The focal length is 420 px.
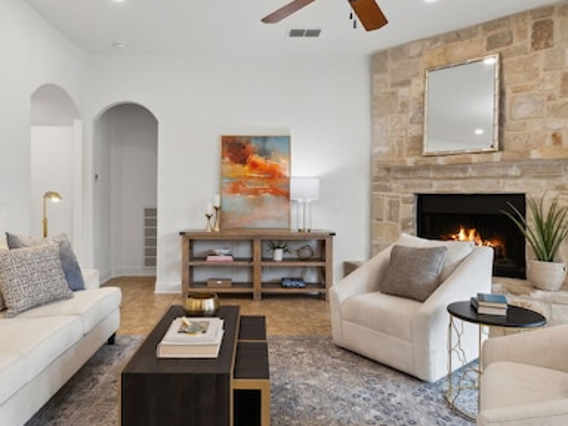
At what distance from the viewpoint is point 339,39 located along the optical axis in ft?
14.9

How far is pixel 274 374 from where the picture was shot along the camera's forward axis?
2.74 m

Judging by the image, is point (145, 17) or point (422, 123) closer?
point (145, 17)

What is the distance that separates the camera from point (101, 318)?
2799 mm

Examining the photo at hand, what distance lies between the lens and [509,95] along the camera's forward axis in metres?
4.10

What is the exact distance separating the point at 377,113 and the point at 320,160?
86 centimetres

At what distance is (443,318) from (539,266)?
1.69 metres

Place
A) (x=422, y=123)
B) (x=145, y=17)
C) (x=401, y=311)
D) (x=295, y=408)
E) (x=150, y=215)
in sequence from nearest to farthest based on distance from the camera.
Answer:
1. (x=295, y=408)
2. (x=401, y=311)
3. (x=145, y=17)
4. (x=422, y=123)
5. (x=150, y=215)

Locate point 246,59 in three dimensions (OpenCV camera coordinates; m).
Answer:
(-0.47, -1.84, 5.03)

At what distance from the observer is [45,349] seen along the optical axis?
204cm

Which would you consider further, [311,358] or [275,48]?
[275,48]

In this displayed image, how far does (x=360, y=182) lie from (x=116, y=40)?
3.19 metres

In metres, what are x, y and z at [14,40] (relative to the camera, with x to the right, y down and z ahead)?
(-2.24, -1.43, 3.35)

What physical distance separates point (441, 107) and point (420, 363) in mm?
2837

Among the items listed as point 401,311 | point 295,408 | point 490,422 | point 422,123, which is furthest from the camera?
point 422,123

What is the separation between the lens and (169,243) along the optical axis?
5.03m

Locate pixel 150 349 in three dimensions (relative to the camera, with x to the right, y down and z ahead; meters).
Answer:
(-0.65, 0.65, 2.01)

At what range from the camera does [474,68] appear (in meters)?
4.28

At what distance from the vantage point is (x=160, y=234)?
5.02 meters

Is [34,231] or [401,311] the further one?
[34,231]

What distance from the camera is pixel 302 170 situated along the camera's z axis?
5.14 meters

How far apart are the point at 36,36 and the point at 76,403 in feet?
10.5

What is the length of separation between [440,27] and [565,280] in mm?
2627
